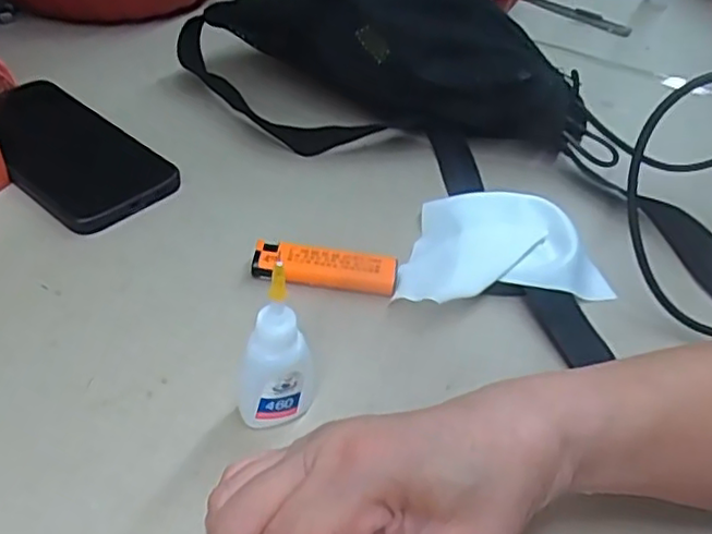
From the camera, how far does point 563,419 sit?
24.1cm

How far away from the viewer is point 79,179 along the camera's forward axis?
462 millimetres

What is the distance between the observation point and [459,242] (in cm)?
39.4

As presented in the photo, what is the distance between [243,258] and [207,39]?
236 mm

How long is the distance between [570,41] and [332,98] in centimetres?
28.4

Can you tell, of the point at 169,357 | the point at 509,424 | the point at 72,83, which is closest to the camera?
the point at 509,424

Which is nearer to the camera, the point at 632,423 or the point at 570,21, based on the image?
the point at 632,423

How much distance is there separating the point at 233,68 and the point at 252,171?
0.430 feet

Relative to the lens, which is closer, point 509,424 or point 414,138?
point 509,424

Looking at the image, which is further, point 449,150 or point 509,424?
point 449,150

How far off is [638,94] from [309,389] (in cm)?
43.4

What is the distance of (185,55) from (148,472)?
341 mm

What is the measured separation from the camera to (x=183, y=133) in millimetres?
482

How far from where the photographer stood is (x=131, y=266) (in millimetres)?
382

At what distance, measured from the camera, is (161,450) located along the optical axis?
29.3cm

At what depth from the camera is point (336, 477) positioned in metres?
0.199

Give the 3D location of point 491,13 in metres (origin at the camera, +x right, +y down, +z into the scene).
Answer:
(0.096, -0.181, 0.492)

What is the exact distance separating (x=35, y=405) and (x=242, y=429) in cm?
9.5

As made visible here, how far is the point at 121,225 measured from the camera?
1.321 feet

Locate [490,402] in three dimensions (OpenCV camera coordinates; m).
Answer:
(0.047, 0.047, 0.240)

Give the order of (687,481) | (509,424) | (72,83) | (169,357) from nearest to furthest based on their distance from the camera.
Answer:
1. (509,424)
2. (687,481)
3. (169,357)
4. (72,83)

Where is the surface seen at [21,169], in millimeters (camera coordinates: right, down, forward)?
(-237, -69, 471)

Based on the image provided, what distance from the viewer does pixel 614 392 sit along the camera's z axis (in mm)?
259
